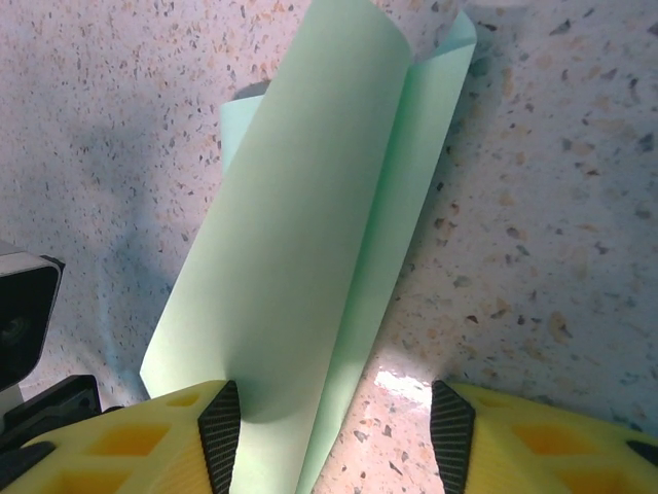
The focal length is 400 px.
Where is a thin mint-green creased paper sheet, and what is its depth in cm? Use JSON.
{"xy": [275, 309], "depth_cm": 9.2}
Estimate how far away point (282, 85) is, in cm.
8.5
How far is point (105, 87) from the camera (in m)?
0.174
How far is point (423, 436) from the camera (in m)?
0.098
